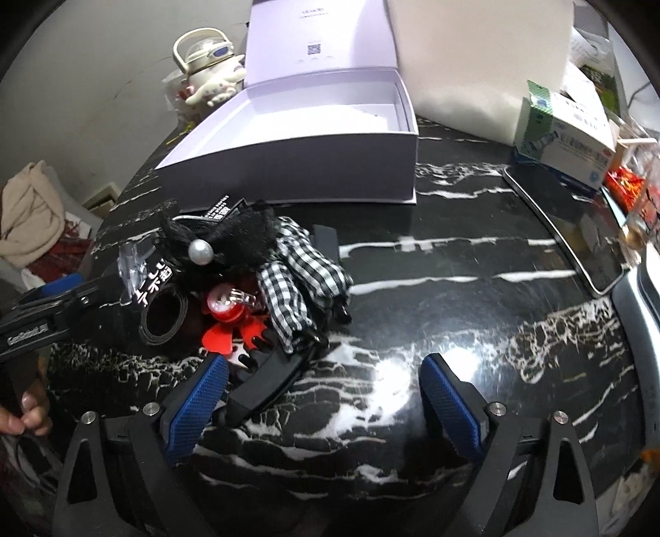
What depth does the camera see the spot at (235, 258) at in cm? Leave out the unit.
11.0
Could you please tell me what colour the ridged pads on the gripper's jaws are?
Blue
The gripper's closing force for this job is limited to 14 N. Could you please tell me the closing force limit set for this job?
The closing force limit for this job is 14 N.
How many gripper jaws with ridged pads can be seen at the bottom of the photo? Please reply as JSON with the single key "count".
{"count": 2}
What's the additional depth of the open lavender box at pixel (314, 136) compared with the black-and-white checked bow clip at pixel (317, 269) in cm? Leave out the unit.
3.9
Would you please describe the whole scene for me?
A gripper reaches over a dark, glossy table with white marbled veins, where a pile of hair accessories lies in front of an open, empty box. A phone-like device, a small carton and other clutter sit on the right, and a cream-coloured kettle-like item stands at the back left. Part of a person's hand is visible at the left edge.
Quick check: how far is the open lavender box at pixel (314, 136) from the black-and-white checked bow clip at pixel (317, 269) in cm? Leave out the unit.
9.6
